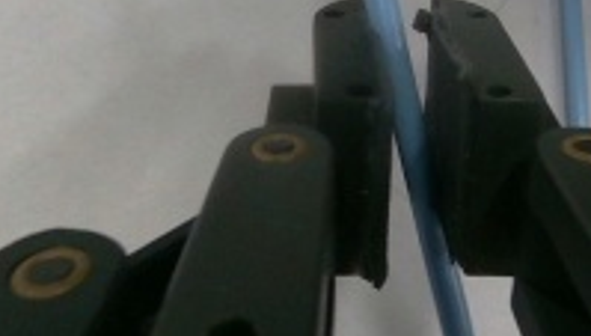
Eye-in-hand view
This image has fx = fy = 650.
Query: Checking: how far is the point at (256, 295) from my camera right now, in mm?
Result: 57
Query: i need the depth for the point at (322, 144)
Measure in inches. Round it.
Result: 3
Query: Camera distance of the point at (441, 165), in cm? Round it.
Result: 9
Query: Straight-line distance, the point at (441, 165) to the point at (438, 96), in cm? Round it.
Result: 1
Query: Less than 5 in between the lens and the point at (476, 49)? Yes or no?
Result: yes
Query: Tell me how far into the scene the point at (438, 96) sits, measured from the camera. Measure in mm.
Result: 95
